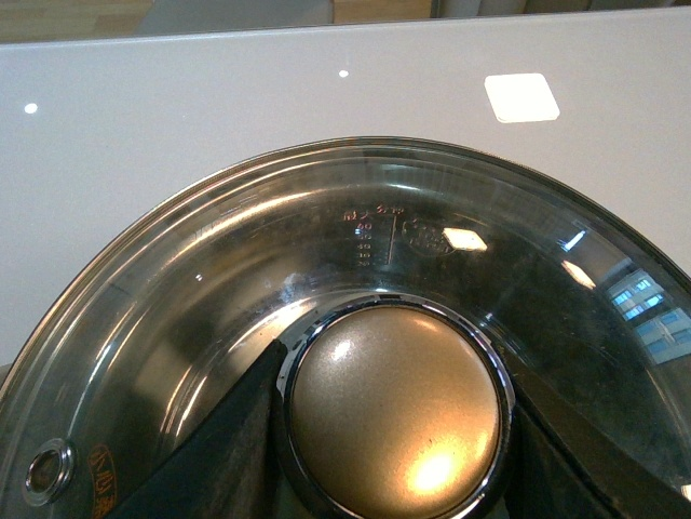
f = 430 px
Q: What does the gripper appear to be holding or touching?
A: The knob of the glass lid.
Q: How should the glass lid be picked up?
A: Grip its central knob and lift gently.
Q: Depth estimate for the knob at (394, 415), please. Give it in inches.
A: roughly 3.1 inches
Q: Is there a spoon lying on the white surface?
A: No, there is no spoon on the white surface.
